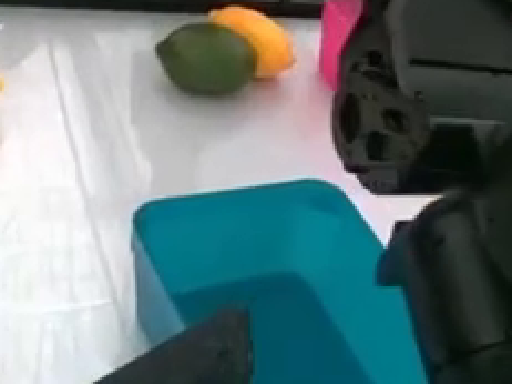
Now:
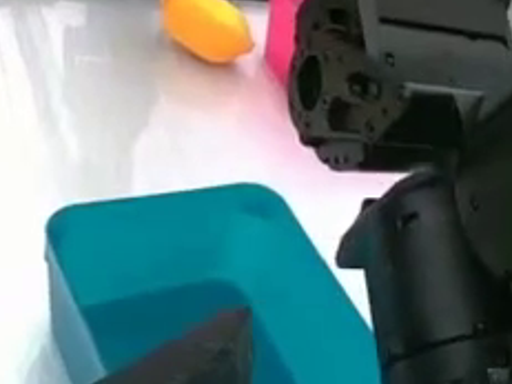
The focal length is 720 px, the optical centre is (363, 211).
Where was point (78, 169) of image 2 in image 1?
[154, 176]
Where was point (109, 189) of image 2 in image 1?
[183, 193]
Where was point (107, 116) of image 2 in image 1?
[177, 128]
